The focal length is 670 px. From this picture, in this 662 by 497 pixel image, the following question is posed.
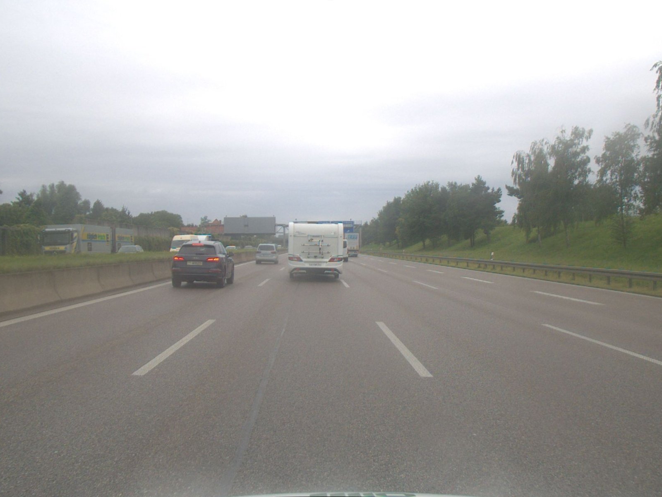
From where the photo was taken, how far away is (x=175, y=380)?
7.70 metres

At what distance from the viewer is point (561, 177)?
63.3m

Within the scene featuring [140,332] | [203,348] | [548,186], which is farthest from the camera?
[548,186]

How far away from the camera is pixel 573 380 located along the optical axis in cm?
804

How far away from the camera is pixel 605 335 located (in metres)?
12.5

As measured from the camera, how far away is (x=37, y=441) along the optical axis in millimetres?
5175

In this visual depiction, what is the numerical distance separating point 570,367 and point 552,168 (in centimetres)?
6136

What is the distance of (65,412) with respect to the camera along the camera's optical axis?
6.09 m

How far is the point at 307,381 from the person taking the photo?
788 cm

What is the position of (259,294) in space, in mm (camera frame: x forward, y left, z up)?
(21502, 2308, -1410)

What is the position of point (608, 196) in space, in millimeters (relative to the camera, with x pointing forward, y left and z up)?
(52407, -21693, 3865)

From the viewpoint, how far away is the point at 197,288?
2419 cm

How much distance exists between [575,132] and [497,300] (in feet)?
162

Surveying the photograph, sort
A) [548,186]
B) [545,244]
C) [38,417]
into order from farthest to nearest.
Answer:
[545,244] > [548,186] > [38,417]

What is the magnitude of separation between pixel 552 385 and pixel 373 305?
10265mm

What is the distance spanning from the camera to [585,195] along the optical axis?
63293 mm

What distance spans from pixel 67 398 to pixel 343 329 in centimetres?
669

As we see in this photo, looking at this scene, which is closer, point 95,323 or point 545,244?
point 95,323

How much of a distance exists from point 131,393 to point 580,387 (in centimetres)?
492

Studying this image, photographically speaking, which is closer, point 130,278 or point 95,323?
point 95,323

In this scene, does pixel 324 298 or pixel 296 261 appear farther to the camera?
pixel 296 261

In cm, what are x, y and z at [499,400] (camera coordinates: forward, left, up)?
(690, -174, -149)

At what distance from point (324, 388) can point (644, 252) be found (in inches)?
1900
